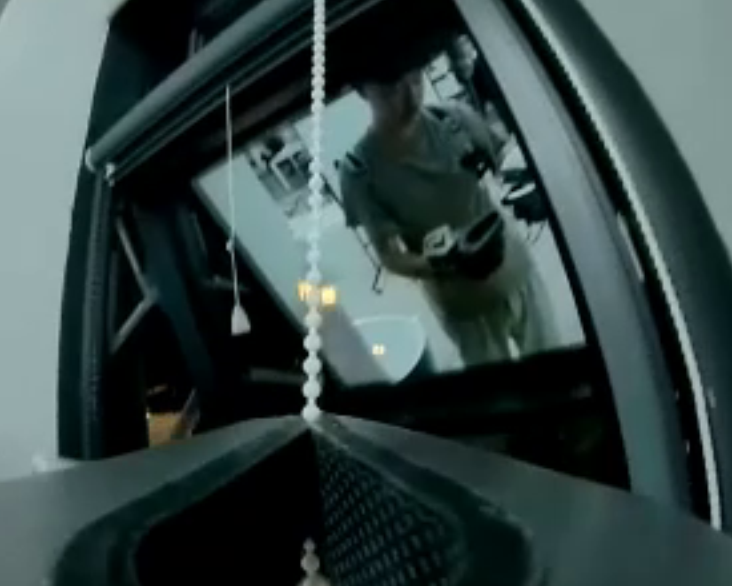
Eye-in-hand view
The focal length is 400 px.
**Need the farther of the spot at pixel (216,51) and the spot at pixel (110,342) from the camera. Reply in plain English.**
It's the spot at pixel (110,342).

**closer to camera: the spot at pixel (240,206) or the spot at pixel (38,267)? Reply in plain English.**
the spot at pixel (38,267)

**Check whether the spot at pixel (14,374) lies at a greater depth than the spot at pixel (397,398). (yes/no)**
no

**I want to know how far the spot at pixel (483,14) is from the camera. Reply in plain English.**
12 inches or so.

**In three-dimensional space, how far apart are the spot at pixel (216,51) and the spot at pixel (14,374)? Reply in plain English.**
Best guess: 23 inches.

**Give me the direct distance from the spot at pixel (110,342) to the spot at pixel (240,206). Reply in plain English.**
Best guess: 19 inches.

